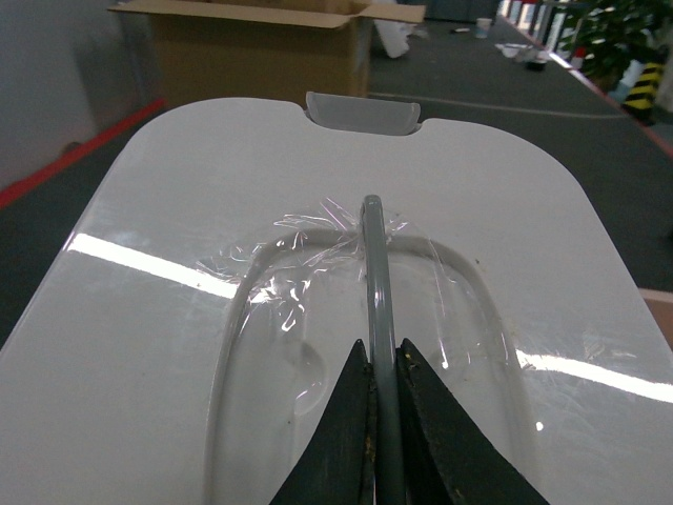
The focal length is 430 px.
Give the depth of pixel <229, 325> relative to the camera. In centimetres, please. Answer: 13.4 centimetres.
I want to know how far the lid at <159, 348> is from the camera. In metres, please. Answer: 0.128 metres.
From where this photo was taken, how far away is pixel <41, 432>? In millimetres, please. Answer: 114 millimetres.
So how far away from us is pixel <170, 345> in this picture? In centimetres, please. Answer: 12.9 centimetres.
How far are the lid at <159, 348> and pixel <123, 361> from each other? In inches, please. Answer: 0.4 inches.
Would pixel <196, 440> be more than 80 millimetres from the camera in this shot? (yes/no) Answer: Yes.
